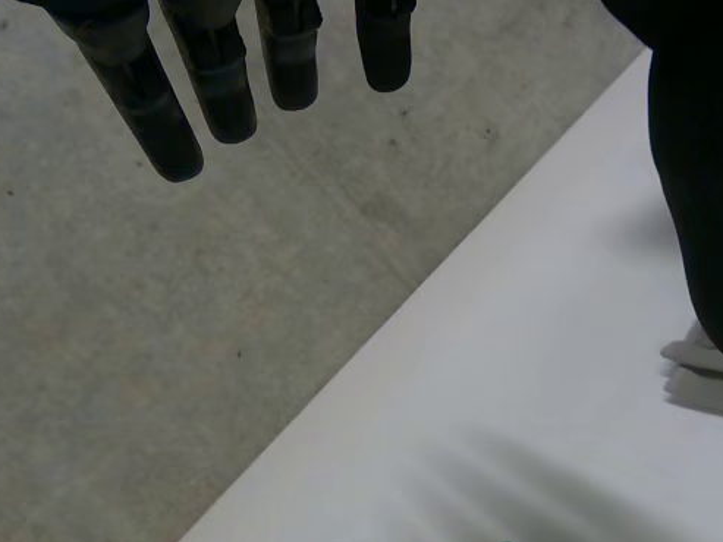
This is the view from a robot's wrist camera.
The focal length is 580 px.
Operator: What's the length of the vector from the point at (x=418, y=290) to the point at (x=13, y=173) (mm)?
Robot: 446 millimeters.
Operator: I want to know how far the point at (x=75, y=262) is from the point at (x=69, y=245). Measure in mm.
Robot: 19 millimeters.
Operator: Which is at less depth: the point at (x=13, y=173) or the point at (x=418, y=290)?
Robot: The point at (x=13, y=173).
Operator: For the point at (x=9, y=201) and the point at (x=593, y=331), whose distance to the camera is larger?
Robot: The point at (x=9, y=201).
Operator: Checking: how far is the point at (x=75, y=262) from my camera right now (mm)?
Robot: 613 millimeters.
